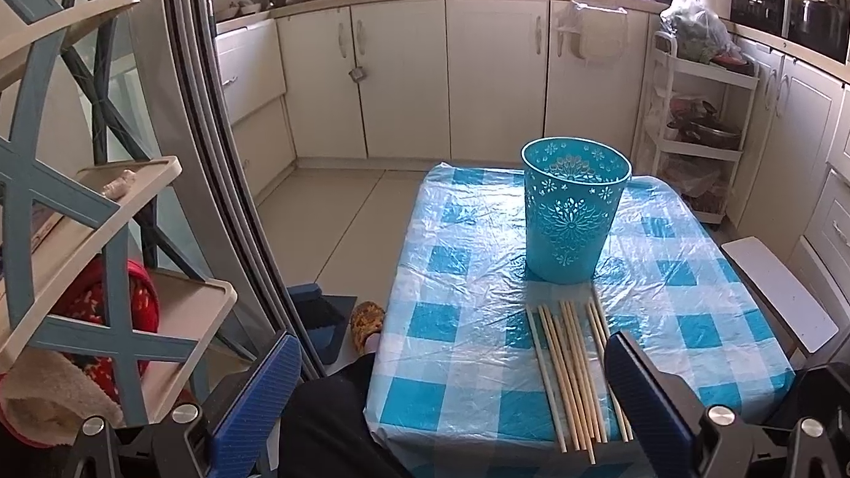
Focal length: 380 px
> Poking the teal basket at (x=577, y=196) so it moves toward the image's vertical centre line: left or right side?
right
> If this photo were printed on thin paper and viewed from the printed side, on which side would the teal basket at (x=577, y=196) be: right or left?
right
